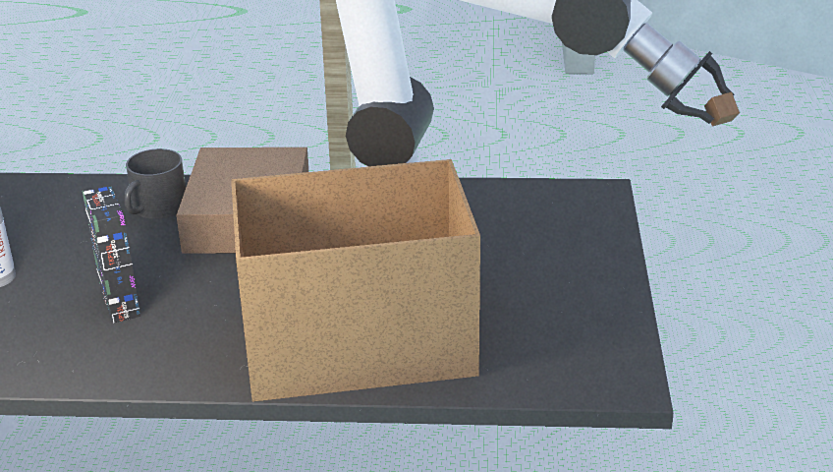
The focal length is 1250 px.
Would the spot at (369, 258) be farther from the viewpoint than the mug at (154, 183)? no
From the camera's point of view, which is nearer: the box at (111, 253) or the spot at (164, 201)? the box at (111, 253)
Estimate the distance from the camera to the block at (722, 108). roughly 1.73m
